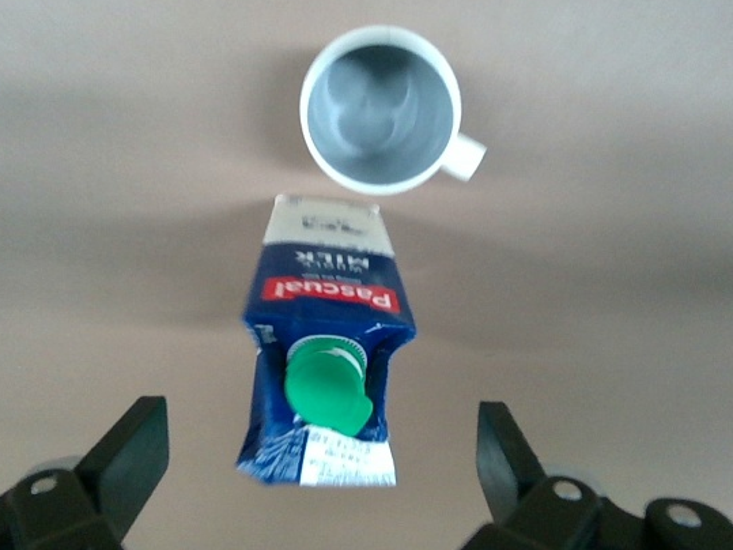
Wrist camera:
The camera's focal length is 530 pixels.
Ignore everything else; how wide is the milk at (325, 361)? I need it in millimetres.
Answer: My estimate is 61 mm.
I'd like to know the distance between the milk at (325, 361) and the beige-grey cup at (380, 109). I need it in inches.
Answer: approx 8.4 in
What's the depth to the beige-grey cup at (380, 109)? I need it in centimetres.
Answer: It's about 36.2 cm away.
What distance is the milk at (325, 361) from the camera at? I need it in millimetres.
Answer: Maybe 197 mm.
